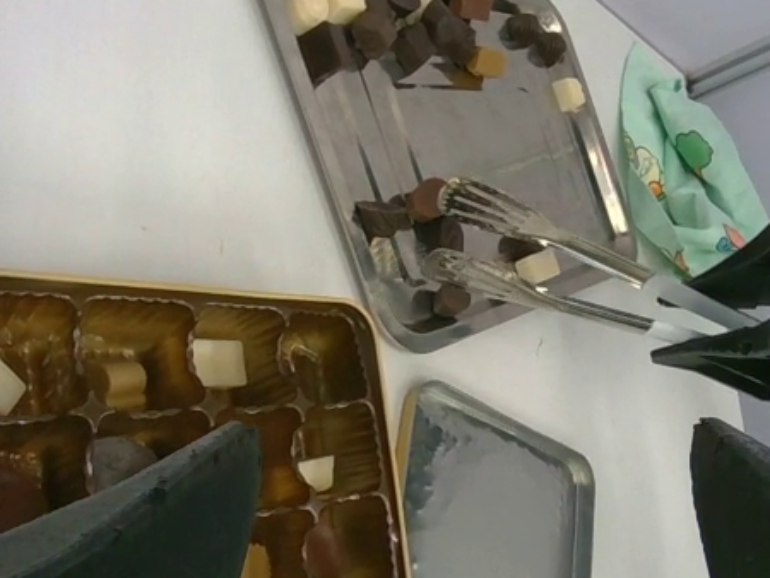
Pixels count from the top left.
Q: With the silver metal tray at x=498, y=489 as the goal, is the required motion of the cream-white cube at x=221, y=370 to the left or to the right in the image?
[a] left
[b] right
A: [b] right
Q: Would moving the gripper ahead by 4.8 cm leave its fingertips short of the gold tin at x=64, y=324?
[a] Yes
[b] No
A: [a] Yes
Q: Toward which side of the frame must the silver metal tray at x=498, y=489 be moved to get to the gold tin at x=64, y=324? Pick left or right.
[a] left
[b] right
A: [a] left
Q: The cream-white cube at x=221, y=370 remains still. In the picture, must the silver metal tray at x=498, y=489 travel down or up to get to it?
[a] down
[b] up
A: [b] up
